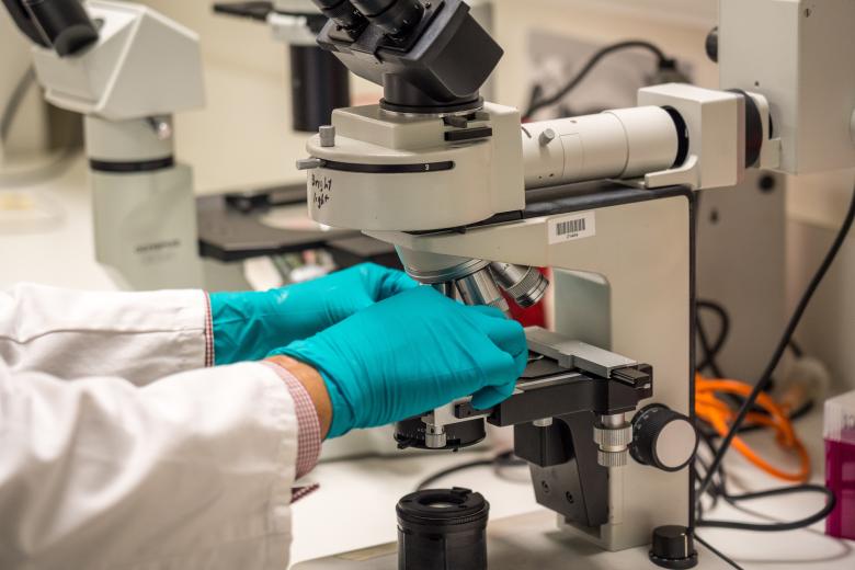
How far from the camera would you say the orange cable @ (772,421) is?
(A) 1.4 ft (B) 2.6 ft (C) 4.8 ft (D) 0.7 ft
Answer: (C)
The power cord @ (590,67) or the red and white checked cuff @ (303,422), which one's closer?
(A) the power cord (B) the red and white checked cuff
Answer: (B)
